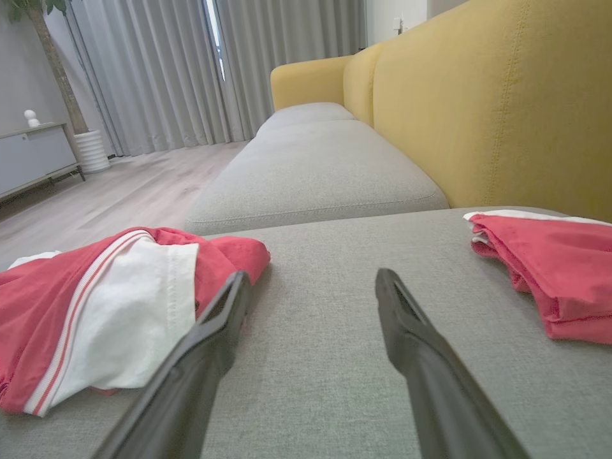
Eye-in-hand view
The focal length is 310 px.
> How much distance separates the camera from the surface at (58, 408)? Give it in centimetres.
19.7
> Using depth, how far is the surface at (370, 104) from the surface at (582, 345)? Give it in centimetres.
155.3
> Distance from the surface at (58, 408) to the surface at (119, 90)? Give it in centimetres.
408.0
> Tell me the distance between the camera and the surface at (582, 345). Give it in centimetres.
20.0
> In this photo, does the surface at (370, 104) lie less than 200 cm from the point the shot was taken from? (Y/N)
Y.
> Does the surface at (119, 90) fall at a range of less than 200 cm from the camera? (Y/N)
N.
